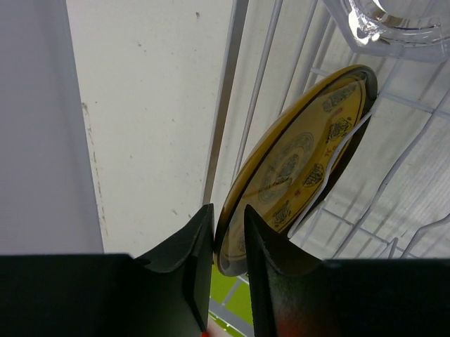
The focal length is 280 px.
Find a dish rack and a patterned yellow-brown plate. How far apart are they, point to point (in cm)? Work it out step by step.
Dish rack: pixel (361, 220), depth ≈ 24.7 cm
Patterned yellow-brown plate: pixel (280, 178), depth ≈ 17.9 cm
Offset in the image plane ≈ 9.4 cm
Depth offset = 24.7 - 17.9 = 6.8 cm
Total distance = sqrt(offset in the image plane^2 + depth offset^2) = sqrt(9.4^2 + 6.8^2) = 11.6 cm
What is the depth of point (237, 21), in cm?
22.6
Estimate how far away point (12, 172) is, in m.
0.385
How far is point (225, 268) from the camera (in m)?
0.155
